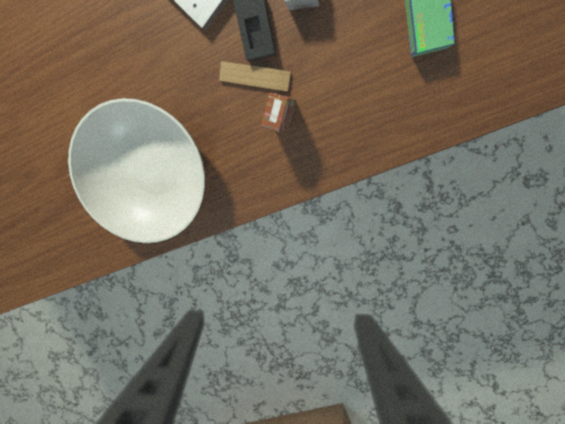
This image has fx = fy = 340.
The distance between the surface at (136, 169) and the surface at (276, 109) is 25.3 centimetres.
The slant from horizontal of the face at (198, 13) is 0 degrees.
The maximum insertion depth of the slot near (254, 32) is 1.3 centimetres.
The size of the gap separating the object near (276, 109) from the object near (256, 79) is 0.6 centimetres.
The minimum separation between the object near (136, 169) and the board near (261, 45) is 11.6 centimetres.
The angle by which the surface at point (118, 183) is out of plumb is 61 degrees.
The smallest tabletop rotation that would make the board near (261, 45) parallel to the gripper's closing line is 77 degrees.
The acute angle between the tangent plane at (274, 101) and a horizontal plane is 0 degrees.
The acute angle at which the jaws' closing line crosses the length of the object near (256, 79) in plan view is 8 degrees.
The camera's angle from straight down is 19 degrees.
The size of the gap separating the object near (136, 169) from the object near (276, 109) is 9.4 centimetres.
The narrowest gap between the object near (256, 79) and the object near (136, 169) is 7.8 centimetres.
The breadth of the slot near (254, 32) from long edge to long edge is 1.9 centimetres.
